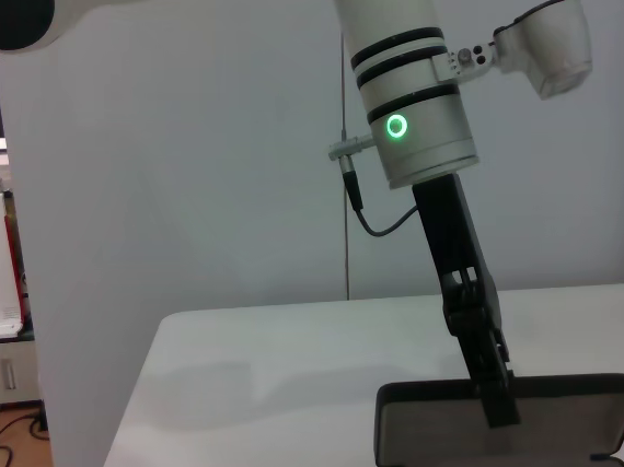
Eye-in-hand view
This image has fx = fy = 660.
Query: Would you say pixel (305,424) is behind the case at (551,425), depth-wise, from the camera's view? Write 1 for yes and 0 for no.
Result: 1
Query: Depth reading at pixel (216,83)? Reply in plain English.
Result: The distance between the lens and pixel (216,83) is 30.2 inches.
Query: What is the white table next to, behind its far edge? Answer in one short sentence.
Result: The white table is next to a plain pale grey wall or panel.
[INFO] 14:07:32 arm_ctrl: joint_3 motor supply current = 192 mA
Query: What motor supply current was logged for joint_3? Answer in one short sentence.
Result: The logged motor supply current for joint_3 was 192 mA.
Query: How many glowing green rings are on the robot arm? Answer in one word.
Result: One
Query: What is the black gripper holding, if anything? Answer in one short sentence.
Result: It doesn't clearly hold anything, though its tip reaches down to a grey container with a dark rim.
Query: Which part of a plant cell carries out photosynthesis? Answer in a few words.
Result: The chloroplast
